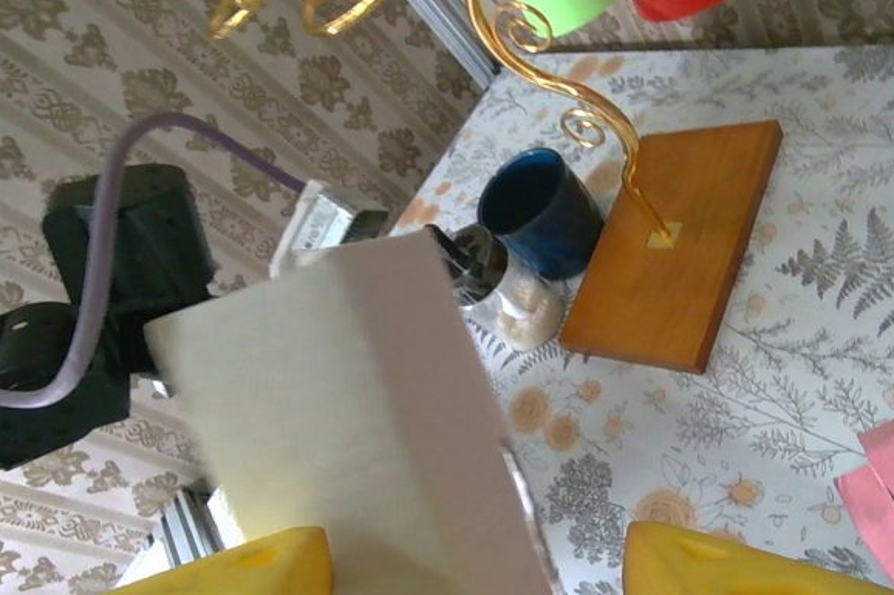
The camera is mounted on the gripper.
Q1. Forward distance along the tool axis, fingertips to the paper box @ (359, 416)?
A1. roughly 0.6 cm

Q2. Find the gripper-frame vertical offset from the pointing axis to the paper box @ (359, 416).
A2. 2.1 cm up

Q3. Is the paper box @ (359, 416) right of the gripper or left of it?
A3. left

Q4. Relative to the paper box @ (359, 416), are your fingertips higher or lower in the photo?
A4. lower

